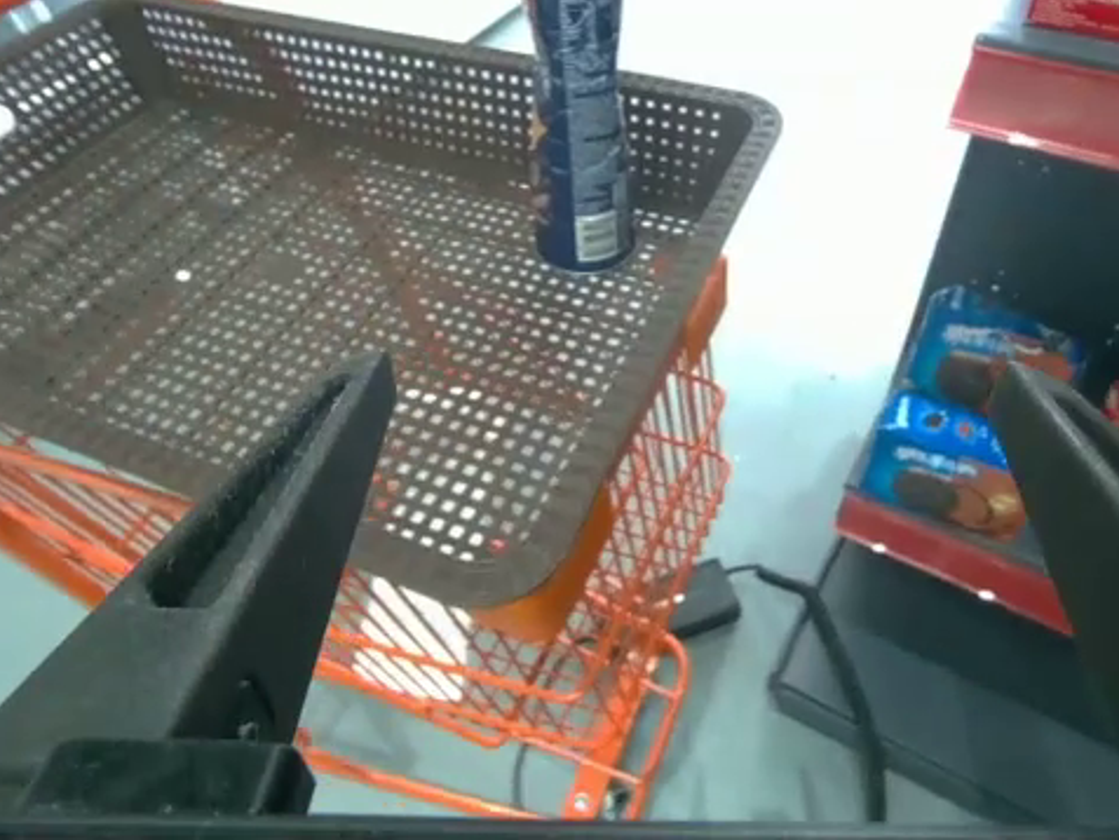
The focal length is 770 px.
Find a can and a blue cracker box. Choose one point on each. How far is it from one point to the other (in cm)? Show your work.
Can: pixel (580, 151), depth ≈ 42.6 cm
Blue cracker box: pixel (937, 468), depth ≈ 68.1 cm
Gap across the image ≈ 35.4 cm
Depth gap = 68.1 − 42.6 = 25.5 cm
Straight-line distance = √(gap across the image² + depth gap²) = √(35.4² + 25.5²) = 43.6 cm
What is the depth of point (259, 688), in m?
0.08
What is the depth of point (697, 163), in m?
0.50
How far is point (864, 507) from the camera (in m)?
0.75
